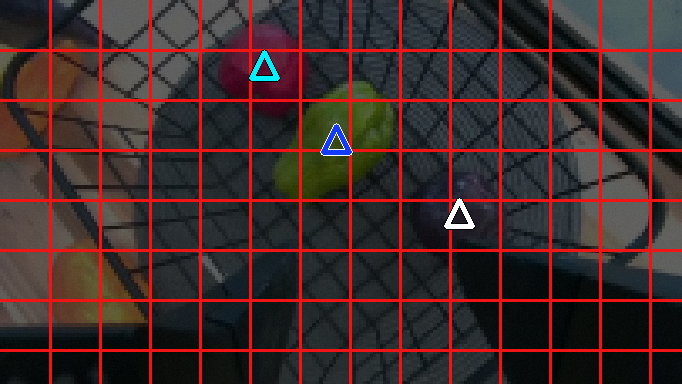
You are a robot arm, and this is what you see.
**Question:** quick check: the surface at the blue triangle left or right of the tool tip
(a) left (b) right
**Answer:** (a) left

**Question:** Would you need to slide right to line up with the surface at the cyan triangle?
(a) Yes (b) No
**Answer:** (b) No

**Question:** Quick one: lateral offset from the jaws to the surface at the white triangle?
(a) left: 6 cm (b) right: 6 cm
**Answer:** (b) right: 6 cm

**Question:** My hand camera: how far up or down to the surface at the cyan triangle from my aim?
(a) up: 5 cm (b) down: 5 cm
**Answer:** (a) up: 5 cm

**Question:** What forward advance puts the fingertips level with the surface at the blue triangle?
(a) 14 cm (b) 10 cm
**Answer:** (a) 14 cm

